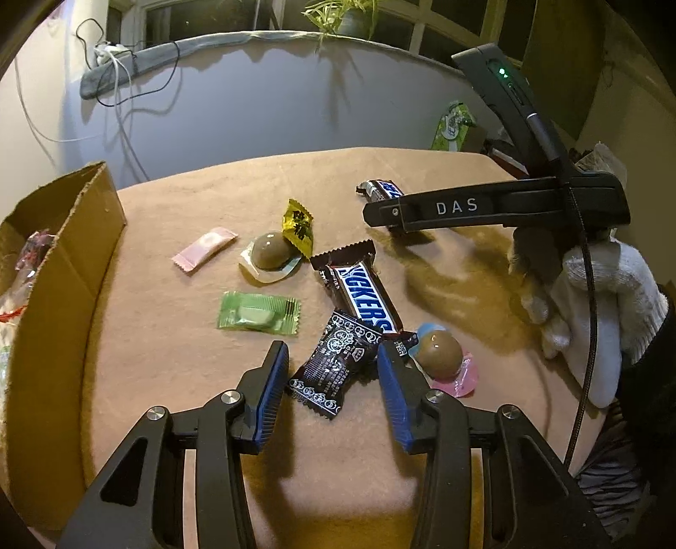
> Along the viewing direction, how far away is the bar at [382, 189] (inches)?
The z-distance from the camera to the bar at [382, 189] is 8.5 in.
> In this photo, does point [198, 400] lie less than 2 in from the point the shot was taken from? Yes or no?
No.
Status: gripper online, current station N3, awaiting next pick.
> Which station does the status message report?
The status message reports station N3.
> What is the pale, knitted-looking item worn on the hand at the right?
It is a white work glove.
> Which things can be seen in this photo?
Wrapped candies, chocolate bars, a cardboard box, a gloved hand, a black gripper device, a plant, cables and a window.
> Range to point [555, 256] (inches)?
By my estimate, point [555, 256] is 4.3 in from the camera.
> Guess how far the black printed candy packet at [333, 373] is from the lens. (Unit: inches)
In camera coordinates, the black printed candy packet at [333, 373] has a depth of 4.6 in.
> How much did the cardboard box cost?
Can't tell from the photo.
